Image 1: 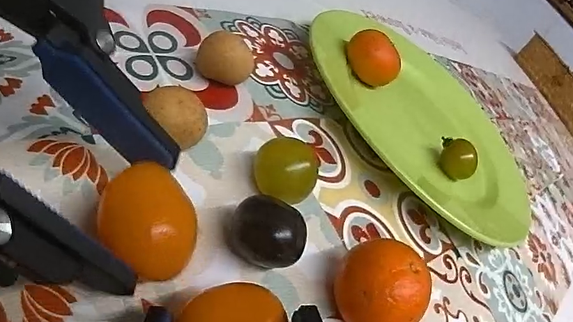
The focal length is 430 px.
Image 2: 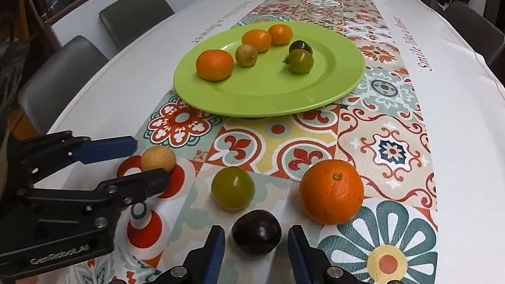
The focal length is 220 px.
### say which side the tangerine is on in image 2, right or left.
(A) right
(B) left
A

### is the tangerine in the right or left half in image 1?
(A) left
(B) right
B

